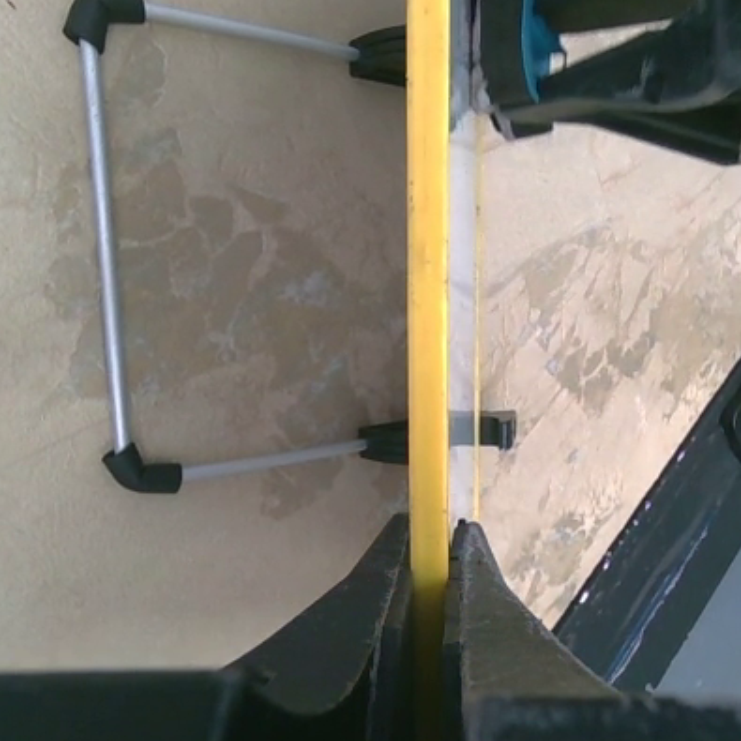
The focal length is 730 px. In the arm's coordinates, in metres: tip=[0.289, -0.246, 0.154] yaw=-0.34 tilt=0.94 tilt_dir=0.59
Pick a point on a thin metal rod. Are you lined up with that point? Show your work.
Thin metal rod: pixel (199, 21)
Spot straight below the gripper: (189, 436)
Offset right in the image ≈ 0.006 m
Offset up in the image ≈ 0.139 m
Image right, in the arm's axes = (cos(yaw), sin(yaw)) = (cos(-0.34), sin(-0.34)) = (0.943, -0.333)
Image up, in the arm's axes = (-sin(yaw), cos(yaw)) = (0.333, 0.943)
Move = offset right × image right + offset up × image up = 0.006 × (0.943, -0.333) + 0.139 × (0.333, 0.943) = (0.052, 0.129) m
Target = tip + move = (0.289, -0.246) + (0.052, 0.129) = (0.341, -0.117) m
Distance to move = √(0.052² + 0.129²) = 0.139 m
Lined up (within 0.02 m)? 0.139 ≥ 0.02, so no
